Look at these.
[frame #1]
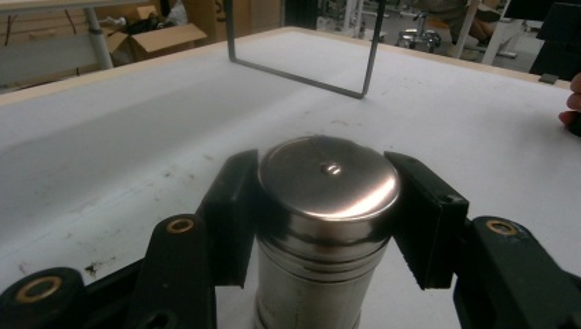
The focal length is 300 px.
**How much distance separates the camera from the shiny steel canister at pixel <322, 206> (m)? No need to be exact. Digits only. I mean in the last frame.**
0.06

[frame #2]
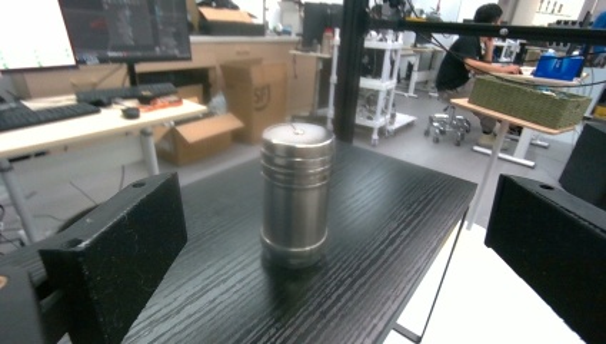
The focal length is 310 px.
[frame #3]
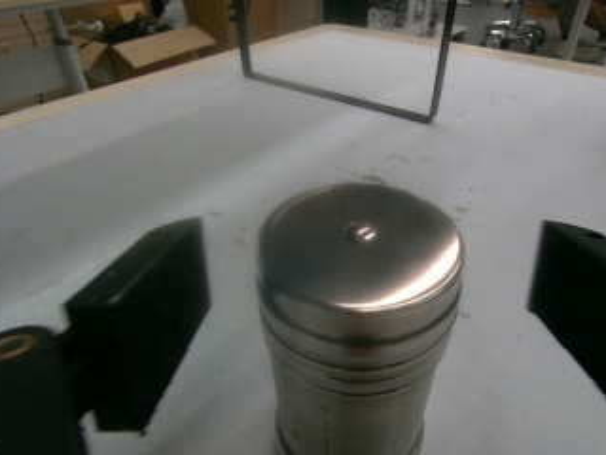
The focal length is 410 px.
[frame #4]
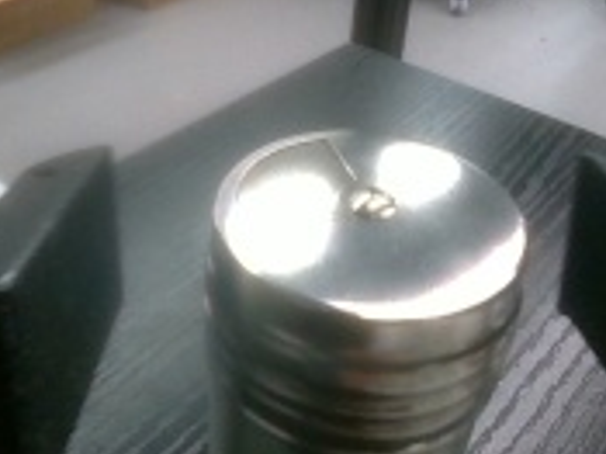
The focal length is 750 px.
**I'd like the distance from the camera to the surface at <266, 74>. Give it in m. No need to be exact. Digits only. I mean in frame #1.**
0.37

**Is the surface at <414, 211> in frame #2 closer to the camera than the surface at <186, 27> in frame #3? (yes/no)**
yes

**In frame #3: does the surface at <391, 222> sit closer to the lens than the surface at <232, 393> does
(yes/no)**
yes

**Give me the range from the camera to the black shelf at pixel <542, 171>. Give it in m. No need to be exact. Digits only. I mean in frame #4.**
0.26

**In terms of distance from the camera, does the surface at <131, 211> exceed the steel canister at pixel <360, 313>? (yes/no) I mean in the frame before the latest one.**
yes

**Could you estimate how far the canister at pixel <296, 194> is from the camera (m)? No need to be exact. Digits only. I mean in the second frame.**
0.16

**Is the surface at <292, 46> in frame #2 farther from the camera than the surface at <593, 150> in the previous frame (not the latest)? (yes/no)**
yes

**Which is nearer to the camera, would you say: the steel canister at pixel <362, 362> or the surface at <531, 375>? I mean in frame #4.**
steel canister at pixel <362, 362>

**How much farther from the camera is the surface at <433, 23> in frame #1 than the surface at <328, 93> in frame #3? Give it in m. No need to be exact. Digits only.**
2.92

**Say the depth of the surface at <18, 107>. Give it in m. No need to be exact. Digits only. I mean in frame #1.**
0.27

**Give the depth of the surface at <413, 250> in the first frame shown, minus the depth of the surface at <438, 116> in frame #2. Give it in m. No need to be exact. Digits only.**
-3.23

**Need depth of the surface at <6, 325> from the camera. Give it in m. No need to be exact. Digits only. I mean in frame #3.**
0.17

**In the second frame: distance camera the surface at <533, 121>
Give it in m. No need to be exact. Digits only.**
1.24

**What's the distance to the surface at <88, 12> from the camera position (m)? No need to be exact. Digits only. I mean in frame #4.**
2.34

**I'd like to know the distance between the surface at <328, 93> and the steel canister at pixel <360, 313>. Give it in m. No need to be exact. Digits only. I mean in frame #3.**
0.32

